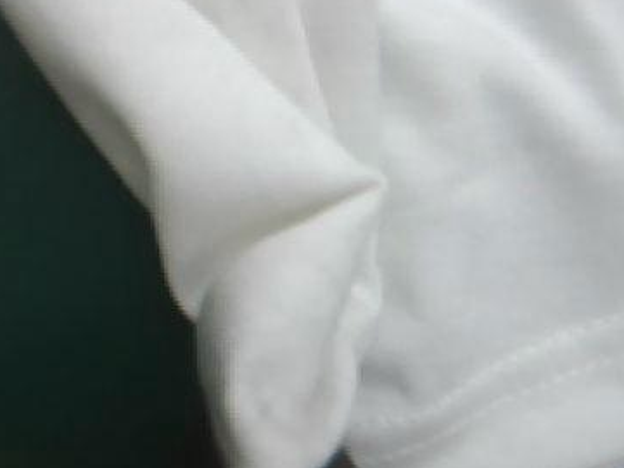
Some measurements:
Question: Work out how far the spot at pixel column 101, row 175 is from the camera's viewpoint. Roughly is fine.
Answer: 4 inches

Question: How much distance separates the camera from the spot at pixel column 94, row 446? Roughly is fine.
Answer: 5 inches

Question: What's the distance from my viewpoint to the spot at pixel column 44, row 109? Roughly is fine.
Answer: 4 inches

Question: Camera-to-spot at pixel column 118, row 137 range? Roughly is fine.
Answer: 5 inches

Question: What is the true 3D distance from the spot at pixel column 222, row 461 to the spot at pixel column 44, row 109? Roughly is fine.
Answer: 2 inches

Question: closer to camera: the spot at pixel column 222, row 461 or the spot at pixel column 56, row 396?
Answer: the spot at pixel column 222, row 461

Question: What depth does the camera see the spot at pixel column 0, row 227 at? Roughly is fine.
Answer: 4 inches

